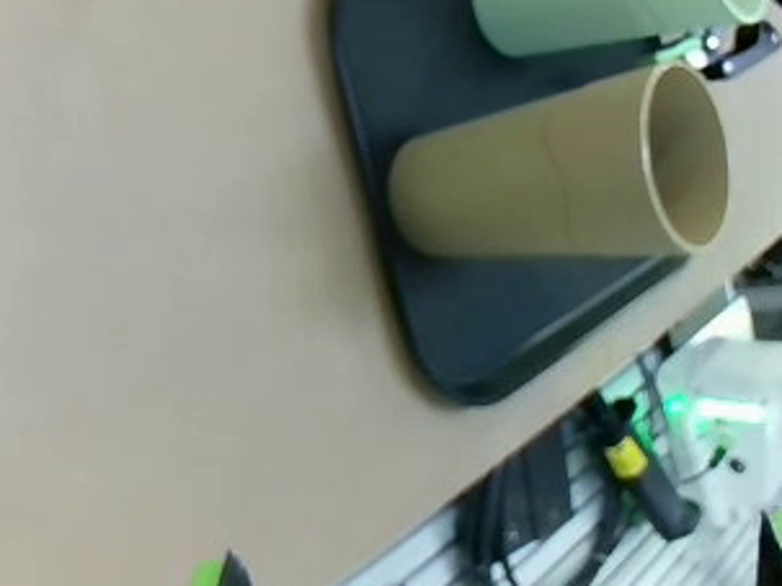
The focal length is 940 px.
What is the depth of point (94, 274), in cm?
35.8
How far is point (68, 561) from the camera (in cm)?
33.1
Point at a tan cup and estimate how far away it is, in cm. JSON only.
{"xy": [610, 169], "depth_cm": 38.4}
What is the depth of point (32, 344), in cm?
33.2
